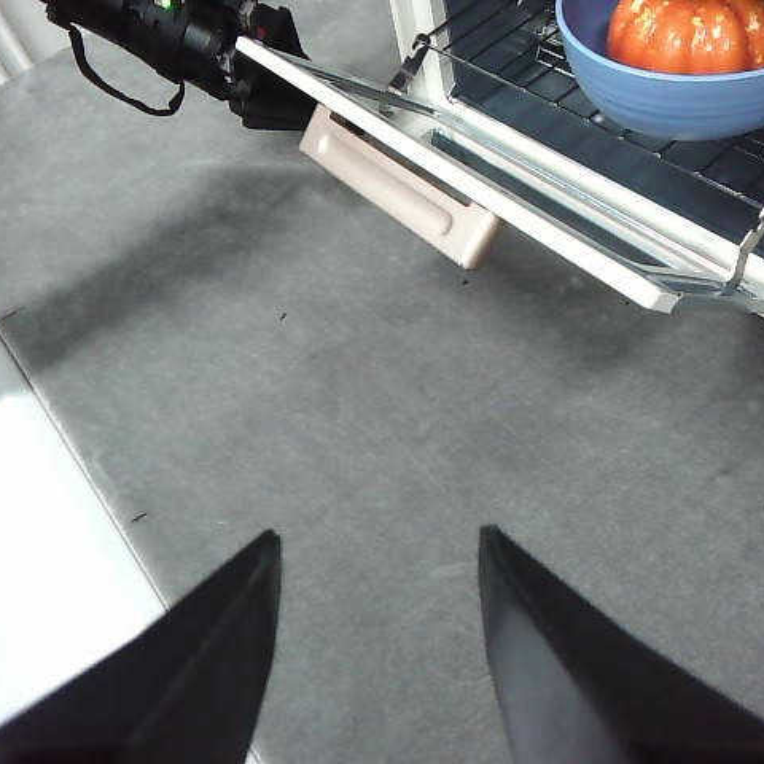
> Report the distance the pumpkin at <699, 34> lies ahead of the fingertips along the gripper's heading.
25.1 centimetres
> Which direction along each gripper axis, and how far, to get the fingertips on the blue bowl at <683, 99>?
Right by 13.6 centimetres; up by 7.2 centimetres; forward by 23.8 centimetres
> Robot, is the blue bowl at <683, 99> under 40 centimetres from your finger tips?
Yep
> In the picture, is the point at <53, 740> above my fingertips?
Nope
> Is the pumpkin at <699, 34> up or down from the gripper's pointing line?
Up
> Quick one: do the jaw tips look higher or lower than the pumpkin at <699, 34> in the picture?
Lower
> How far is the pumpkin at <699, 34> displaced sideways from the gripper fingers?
Right by 14.4 centimetres
